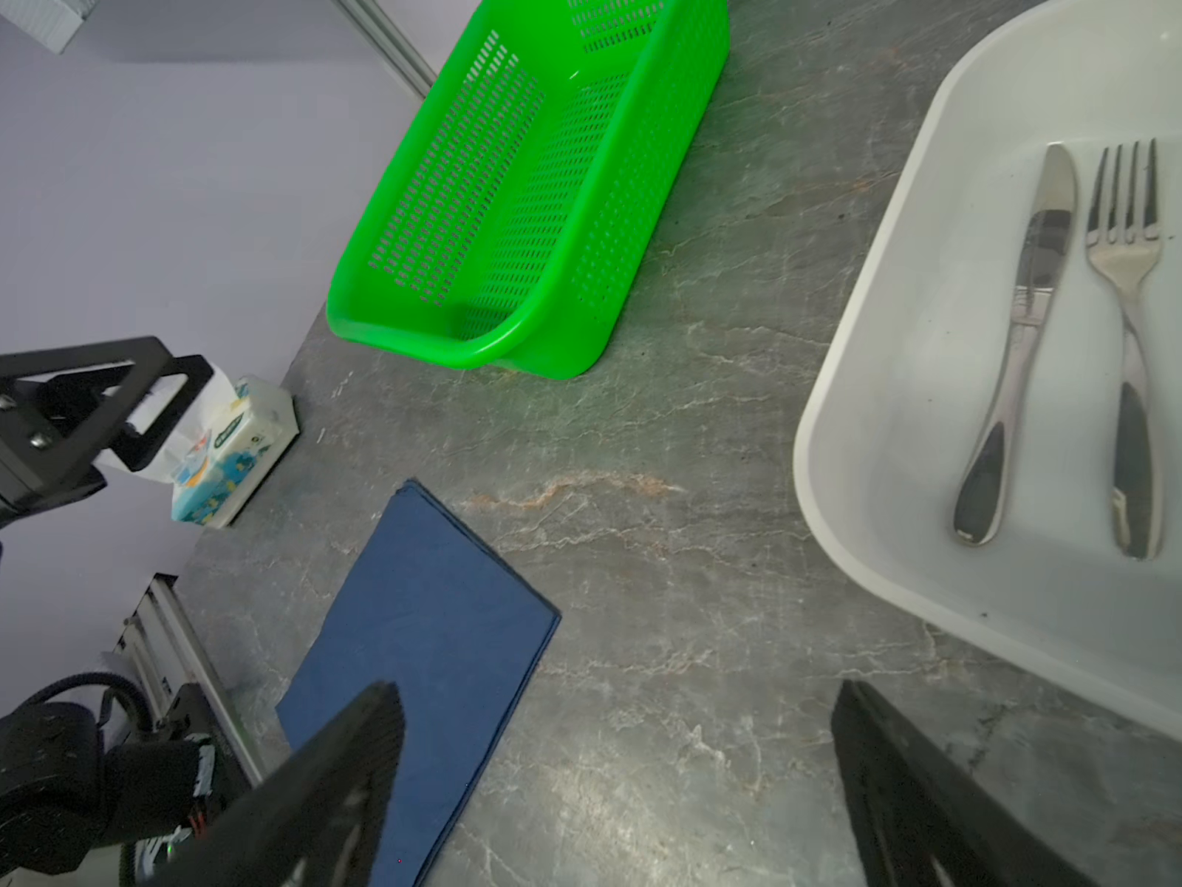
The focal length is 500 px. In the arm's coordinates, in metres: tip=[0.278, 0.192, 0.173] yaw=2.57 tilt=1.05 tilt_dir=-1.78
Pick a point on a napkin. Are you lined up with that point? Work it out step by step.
Napkin: pixel (422, 652)
Spot straight below the gripper: (803, 704)
Error right in the picture ≈ -0.252 m
Error up in the picture ≈ 0.031 m
Picture right, in the arm's axes = (cos(yaw), sin(yaw)) = (cos(2.57), sin(2.57)) = (-0.841, 0.541)
Picture up, in the arm's axes = (-sin(yaw), cos(yaw)) = (-0.541, -0.841)
Move = error right · picture right + error up · picture up = -0.252 · (-0.841, 0.541) + 0.031 · (-0.541, -0.841) = (0.195, -0.162) m
New position = tip + move = (0.278, 0.192) + (0.195, -0.162) = (0.473, 0.030) m
Distance to move = √(0.195² + (-0.162)²) = 0.254 m
Lined up (within 0.02 m)? 0.254 ≥ 0.02, so no
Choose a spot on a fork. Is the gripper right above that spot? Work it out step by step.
Fork: pixel (1127, 345)
Spot straight below the gripper: (803, 704)
Error right in the picture ≈ 0.149 m
Error up in the picture ≈ 0.121 m
Picture right, in the arm's axes = (cos(yaw), sin(yaw)) = (cos(2.57), sin(2.57)) = (-0.841, 0.541)
Picture up, in the arm's axes = (-sin(yaw), cos(yaw)) = (-0.541, -0.841)
Move = error right · picture right + error up · picture up = 0.149 · (-0.841, 0.541) + 0.121 · (-0.541, -0.841) = (-0.191, -0.021) m
New position = tip + move = (0.278, 0.192) + (-0.191, -0.021) = (0.087, 0.171) m
Distance to move = √((-0.191)² + (-0.021)²) = 0.192 m
Lined up (within 0.02 m)? 0.192 ≥ 0.02, so no
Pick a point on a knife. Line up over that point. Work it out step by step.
Knife: pixel (1020, 338)
Spot straight below the gripper: (803, 704)
Error right in the picture ≈ 0.118 m
Error up in the picture ≈ 0.136 m
Picture right, in the arm's axes = (cos(yaw), sin(yaw)) = (cos(2.57), sin(2.57)) = (-0.841, 0.541)
Picture up, in the arm's axes = (-sin(yaw), cos(yaw)) = (-0.541, -0.841)
Move = error right · picture right + error up · picture up = 0.118 · (-0.841, 0.541) + 0.136 · (-0.541, -0.841) = (-0.173, -0.051) m
New position = tip + move = (0.278, 0.192) + (-0.173, -0.051) = (0.105, 0.141) m
Distance to move = √((-0.173)² + (-0.051)²) = 0.180 m
Lined up already (within 0.02 m)? 0.180 ≥ 0.02, so no
